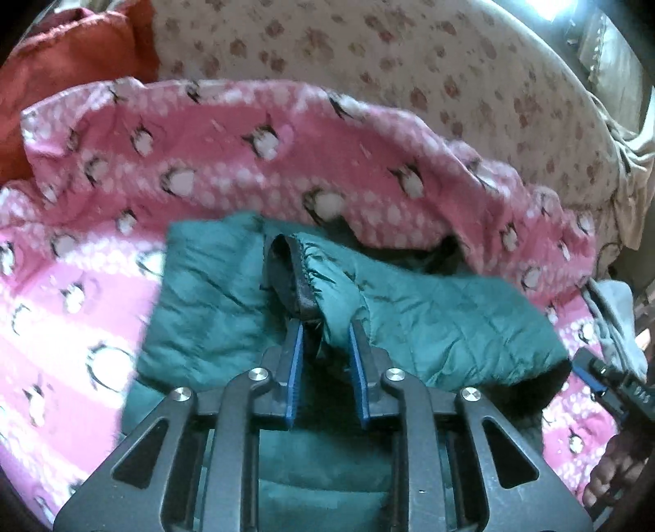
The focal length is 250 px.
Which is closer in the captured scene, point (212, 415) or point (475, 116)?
point (212, 415)

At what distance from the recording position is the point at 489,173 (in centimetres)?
26.3

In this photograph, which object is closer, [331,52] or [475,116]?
[331,52]

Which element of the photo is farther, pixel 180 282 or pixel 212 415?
pixel 180 282

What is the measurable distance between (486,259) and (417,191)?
0.16 m

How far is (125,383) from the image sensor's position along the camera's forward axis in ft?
0.49

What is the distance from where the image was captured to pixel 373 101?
0.26 meters

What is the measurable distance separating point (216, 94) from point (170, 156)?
0.322 feet

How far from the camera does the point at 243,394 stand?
0.227 ft

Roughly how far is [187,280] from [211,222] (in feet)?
0.26

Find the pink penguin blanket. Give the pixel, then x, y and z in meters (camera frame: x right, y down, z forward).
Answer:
(229, 163), at (-0.114, -0.127, 0.272)

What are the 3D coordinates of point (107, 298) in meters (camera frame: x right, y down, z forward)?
(-0.229, 0.032, 0.194)

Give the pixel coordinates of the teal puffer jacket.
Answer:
(441, 323)

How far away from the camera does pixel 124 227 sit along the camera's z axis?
0.27 meters

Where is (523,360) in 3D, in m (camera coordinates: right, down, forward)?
(0.158, 0.073, 0.145)

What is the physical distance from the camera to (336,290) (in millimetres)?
141

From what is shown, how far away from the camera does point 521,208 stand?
0.961 ft

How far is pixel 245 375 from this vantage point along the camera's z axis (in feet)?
0.26

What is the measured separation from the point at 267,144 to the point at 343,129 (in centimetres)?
9.1
